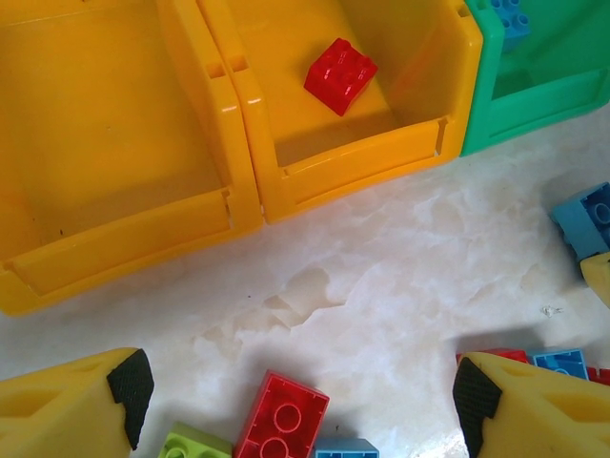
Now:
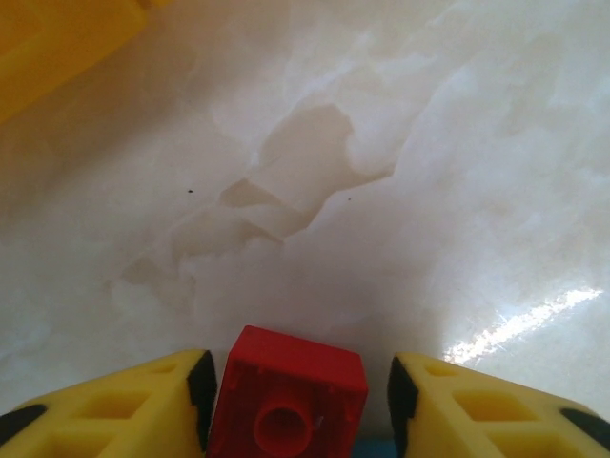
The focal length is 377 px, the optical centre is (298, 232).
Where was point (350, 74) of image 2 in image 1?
[331, 257]
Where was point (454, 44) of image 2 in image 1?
[375, 253]
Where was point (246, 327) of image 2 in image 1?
[267, 370]
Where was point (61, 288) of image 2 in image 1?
[165, 337]
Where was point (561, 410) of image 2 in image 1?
on the gripper
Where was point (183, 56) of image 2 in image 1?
[258, 234]
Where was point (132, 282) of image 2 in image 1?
[207, 339]
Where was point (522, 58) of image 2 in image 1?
[401, 264]
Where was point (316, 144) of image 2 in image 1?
[312, 285]
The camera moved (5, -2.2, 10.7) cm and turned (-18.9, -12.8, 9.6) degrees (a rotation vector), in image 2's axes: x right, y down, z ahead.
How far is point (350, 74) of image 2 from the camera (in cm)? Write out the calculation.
Match in image 1: (331, 257)
Lens distortion: small
Without the rotation = (331, 257) rotated by (18.9, 12.8, -9.6) degrees = (415, 114)
Disparity in x = 415 - 350 = 65 px
Pixels from centre = 415 - 298 = 117 px
Depth = (focal length * move right - pixels from centre * move ahead) / disparity = (377 * 5 - 117 * 10.7) / 65 = (1885 - 1251.9) / 65 = 633.1 / 65 = 9.7 cm
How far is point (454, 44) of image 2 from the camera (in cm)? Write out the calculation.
Match in image 1: (375, 253)
Lens distortion: small
Without the rotation = (375, 253) rotated by (18.9, 12.8, -9.6) degrees = (466, 100)
Disparity in y = 100 - 44 = 56 px
Pixels from centre = 100 - 232 = -132 px
Depth = (focal length * move down - pixels from centre * move ahead) / disparity = (377 * (-2.2) - (-132) * 10.7) / 56 = (-829.4 - (-1412.4)) / 56 = 583 / 56 = 10.4 cm
